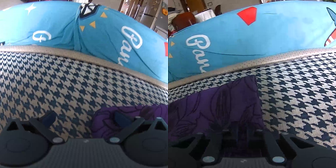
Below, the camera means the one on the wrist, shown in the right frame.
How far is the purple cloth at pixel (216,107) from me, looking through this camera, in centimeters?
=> around 17.1 cm
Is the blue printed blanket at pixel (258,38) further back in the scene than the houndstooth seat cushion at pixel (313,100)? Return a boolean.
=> true
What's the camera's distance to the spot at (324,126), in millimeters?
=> around 145 mm
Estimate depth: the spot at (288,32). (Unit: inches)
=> around 12.4 in
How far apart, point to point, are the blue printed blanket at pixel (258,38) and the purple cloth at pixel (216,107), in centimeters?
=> around 23.9 cm
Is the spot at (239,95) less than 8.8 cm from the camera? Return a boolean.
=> false
